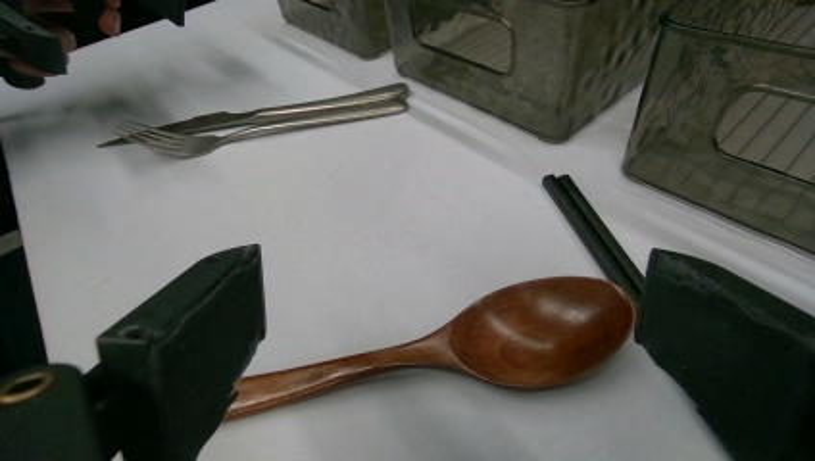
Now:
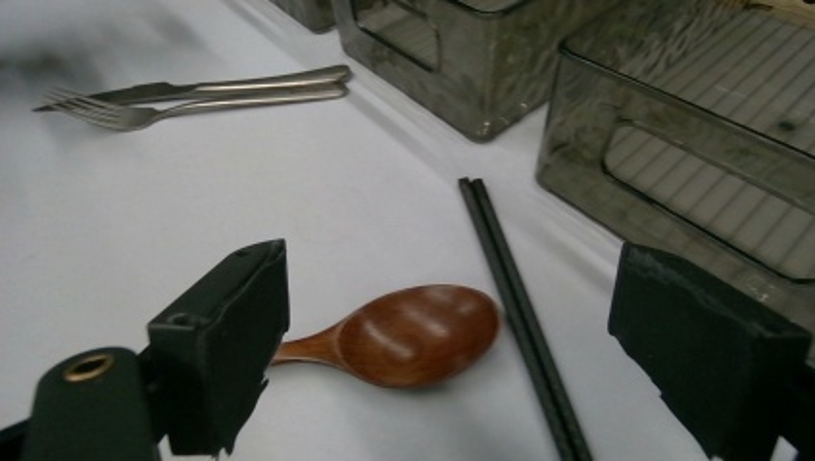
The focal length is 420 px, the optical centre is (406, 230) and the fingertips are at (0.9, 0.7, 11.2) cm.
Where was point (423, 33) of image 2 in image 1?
[494, 40]
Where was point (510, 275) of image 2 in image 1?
[623, 265]
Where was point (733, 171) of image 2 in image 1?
out of view
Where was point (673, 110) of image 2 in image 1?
[810, 63]
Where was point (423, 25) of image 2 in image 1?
[494, 31]
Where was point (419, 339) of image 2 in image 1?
[542, 336]
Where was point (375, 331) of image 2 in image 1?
[491, 330]
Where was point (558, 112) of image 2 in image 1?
[654, 94]
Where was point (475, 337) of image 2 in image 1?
[606, 330]
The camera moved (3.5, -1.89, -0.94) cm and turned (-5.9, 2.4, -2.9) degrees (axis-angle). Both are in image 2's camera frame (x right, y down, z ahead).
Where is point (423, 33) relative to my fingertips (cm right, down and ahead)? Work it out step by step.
Match in image 1: (494, 40)
Lens distortion: small
Without the rotation = (494, 40) rotated by (5.9, -2.4, 2.9) degrees = (491, -8)
Shift in x = 491 − 423 = 68 px
Pixels from centre = 491 − 406 = 85 px
Depth = (focal length × move right − pixels from centre × move ahead) ÷ shift = (420 × 3.5 − 85 × (-0.94)) ÷ 68 = (1470 − (-79.9)) ÷ 68 = 1549.9 ÷ 68 = 22.8 cm
Right of the camera = (x − centre x) × depth ÷ focal length = (423 − 406) × 22.8 ÷ 420 = 0.9 cm
Down from the camera = (y − centre y) × depth ÷ focal length = (33 − 230) × 22.8 ÷ 420 = -10.7 cm
From the fingertips = (right, down, depth) − fingertips = (0.9, -10.7, 22.8) − (0.9, 0.7, 11.2) = (0.0, -11.4, 11.6) cm
Between the fingers? no
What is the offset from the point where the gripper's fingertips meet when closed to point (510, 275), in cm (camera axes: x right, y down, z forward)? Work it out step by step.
Match in image 1: (623, 265)
Lens distortion: small
Without the rotation = (623, 265) rotated by (5.9, -2.4, 2.9) degrees = (599, 232)
Shift in x = 599 − 510 = 89 px
Pixels from centre = 599 − 406 = 193 px
Depth = (focal length × move right − pixels from centre × move ahead) ÷ shift = (420 × 3.5 − 193 × (-0.94)) ÷ 89 = (1470 − (-181.42)) ÷ 89 = 1651.42 ÷ 89 = 18.6 cm
Right of the camera = (x − centre x) × depth ÷ focal length = (510 − 406) × 18.6 ÷ 420 = 4.6 cm
Down from the camera = (y − centre y) × depth ÷ focal length = (275 − 230) × 18.6 ÷ 420 = 2.0 cm
From the fingertips = (right, down, depth) − fingertips = (4.6, 2.0, 18.6) − (0.9, 0.7, 11.2) = (3.7, 1.3, 7.4) cm
Between the fingers? no
